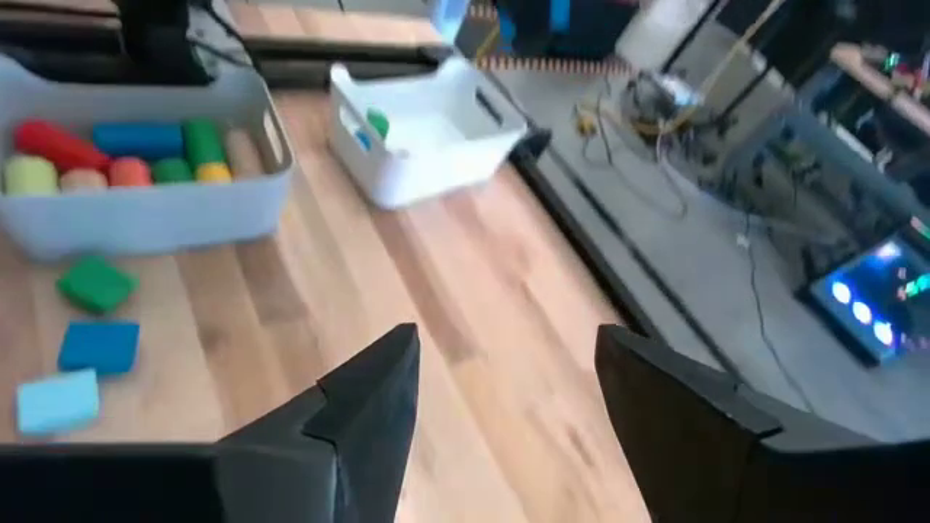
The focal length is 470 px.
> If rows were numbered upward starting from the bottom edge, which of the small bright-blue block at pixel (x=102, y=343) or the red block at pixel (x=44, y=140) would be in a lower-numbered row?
The small bright-blue block
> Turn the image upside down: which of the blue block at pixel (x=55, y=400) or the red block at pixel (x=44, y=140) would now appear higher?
The blue block
